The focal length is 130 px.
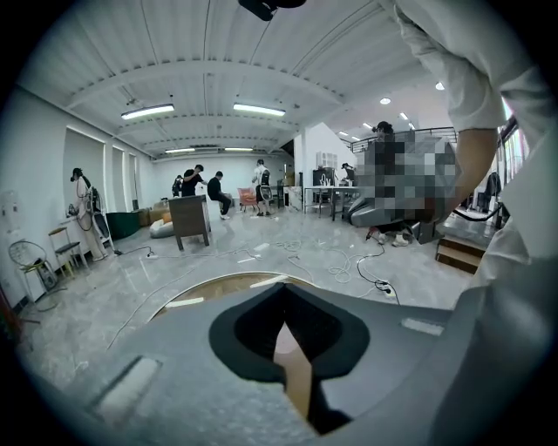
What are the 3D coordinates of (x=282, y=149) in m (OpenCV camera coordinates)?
(0.065, -3.600, 5.990)

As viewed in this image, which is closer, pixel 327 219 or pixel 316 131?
pixel 327 219

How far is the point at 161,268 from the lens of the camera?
3.915ft

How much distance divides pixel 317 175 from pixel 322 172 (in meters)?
0.202

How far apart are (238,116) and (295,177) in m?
2.834

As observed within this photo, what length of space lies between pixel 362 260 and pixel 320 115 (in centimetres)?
366.9

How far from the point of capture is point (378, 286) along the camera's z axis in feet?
2.865

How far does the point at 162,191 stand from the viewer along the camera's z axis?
15.169 ft

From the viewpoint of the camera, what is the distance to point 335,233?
2195 millimetres

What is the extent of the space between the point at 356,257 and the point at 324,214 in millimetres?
2413

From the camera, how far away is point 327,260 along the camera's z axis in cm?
141.3

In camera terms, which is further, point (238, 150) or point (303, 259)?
point (238, 150)

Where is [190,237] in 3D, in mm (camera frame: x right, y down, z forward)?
(-1714, 288, 2211)

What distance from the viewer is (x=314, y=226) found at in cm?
269.0

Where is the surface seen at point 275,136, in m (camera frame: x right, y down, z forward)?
(-0.233, -3.566, 4.875)

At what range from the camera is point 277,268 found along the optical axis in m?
1.301

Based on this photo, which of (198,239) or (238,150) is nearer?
(198,239)

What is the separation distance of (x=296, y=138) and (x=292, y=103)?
180.3 cm

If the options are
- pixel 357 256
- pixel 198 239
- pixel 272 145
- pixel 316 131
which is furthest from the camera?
pixel 272 145

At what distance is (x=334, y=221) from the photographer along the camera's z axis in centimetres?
295.6

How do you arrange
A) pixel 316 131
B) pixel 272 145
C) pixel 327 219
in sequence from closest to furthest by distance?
pixel 327 219 < pixel 316 131 < pixel 272 145

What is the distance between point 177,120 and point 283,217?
3942 mm

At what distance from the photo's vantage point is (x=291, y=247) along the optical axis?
5.773ft
